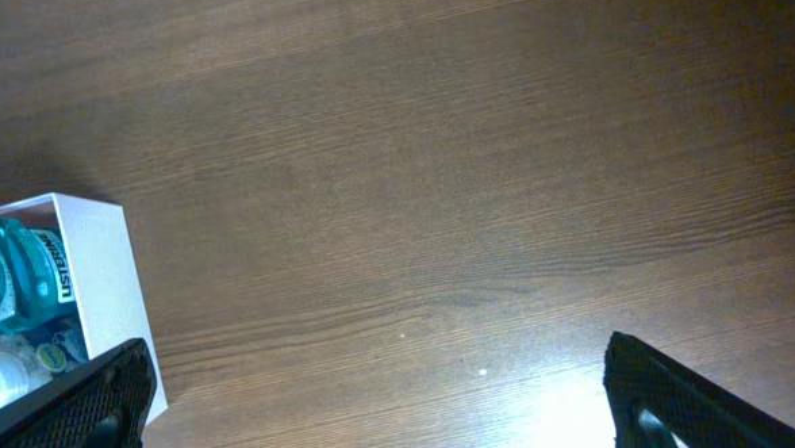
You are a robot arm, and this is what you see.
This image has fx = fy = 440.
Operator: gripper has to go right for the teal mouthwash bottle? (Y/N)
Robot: N
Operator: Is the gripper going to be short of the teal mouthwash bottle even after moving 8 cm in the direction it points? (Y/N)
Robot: Y
